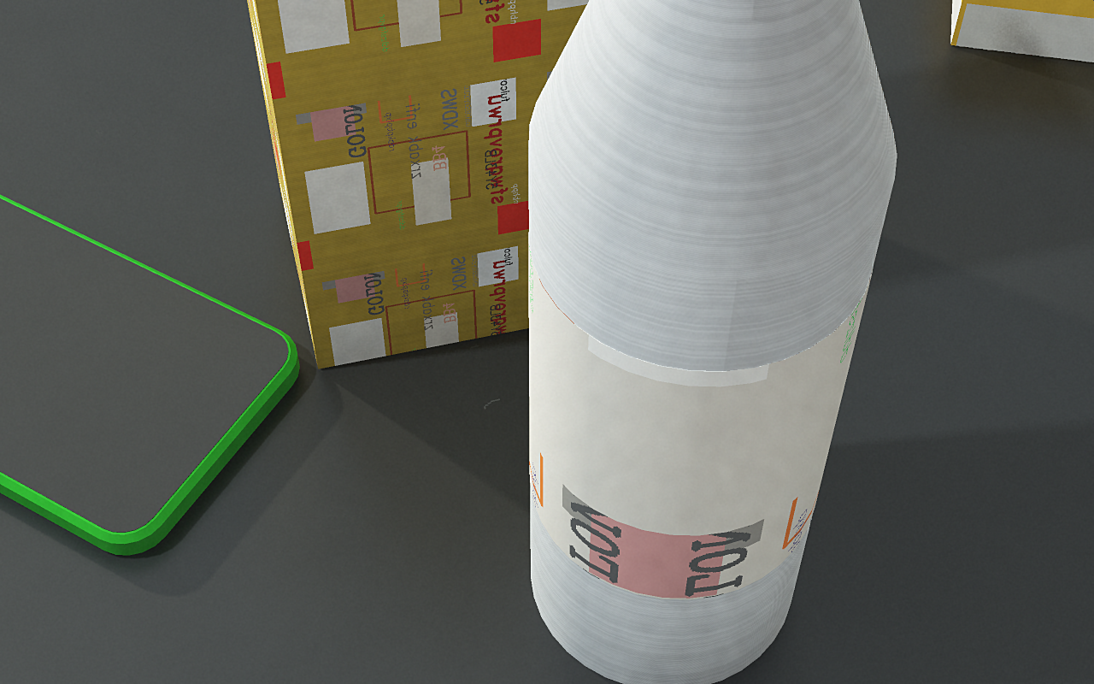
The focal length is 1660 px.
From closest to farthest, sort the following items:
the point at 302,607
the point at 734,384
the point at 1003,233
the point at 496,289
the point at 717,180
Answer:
the point at 717,180 → the point at 734,384 → the point at 302,607 → the point at 496,289 → the point at 1003,233

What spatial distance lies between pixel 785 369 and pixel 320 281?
148mm

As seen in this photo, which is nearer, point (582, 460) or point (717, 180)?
point (717, 180)

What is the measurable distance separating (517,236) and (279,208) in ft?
0.282

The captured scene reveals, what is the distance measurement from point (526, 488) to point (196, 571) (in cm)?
7.8

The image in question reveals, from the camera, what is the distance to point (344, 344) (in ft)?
1.341

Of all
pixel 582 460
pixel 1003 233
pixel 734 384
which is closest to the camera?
pixel 734 384

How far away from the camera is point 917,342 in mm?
421

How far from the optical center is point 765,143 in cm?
24.1

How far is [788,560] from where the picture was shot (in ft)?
1.110

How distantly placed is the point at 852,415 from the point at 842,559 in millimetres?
41

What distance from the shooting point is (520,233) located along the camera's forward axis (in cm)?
39.3

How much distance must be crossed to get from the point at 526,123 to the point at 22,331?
141 mm

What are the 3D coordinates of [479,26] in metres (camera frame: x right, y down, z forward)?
(-0.014, -0.065, 0.340)

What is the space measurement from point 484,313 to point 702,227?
17.0cm

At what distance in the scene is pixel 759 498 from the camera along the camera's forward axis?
305mm

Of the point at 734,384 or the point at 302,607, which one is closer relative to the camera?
the point at 734,384

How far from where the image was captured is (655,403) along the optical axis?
280 millimetres

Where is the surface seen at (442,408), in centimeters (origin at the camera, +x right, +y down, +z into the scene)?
(-2.6, 1.6, 40.7)

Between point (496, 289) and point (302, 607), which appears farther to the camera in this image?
point (496, 289)

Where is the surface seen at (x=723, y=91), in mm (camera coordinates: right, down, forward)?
(25, -36, 236)

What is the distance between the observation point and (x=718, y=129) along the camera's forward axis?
23.9 cm

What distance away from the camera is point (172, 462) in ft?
1.271
